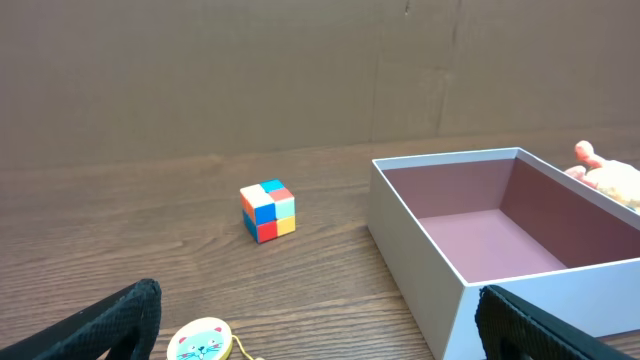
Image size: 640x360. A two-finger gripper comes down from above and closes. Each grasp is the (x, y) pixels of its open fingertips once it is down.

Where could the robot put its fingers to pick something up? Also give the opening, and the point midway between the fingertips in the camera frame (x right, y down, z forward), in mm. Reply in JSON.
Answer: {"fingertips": [[234, 217], [302, 219]], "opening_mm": 81, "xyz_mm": [-62, 44, 386]}

